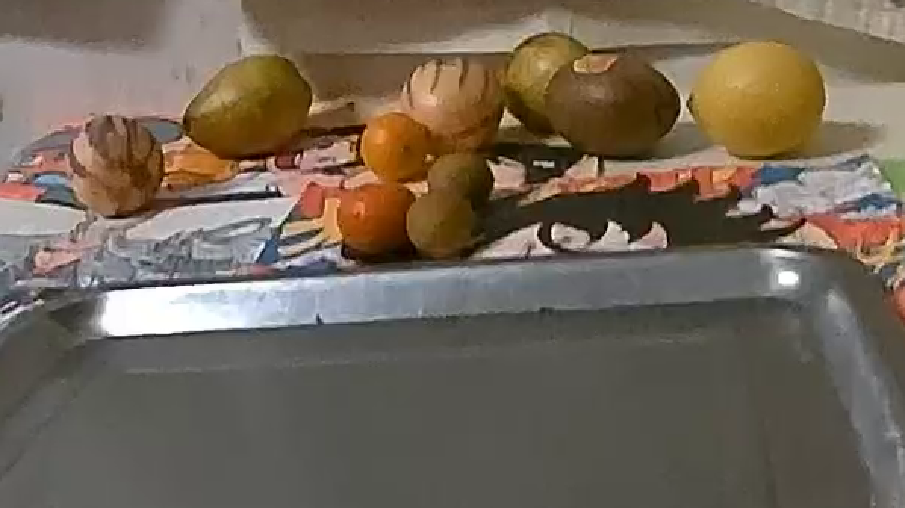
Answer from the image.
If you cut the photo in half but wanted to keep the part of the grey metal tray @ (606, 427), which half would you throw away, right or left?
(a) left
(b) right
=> (a) left
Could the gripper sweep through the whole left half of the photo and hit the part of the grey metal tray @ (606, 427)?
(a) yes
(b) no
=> (b) no
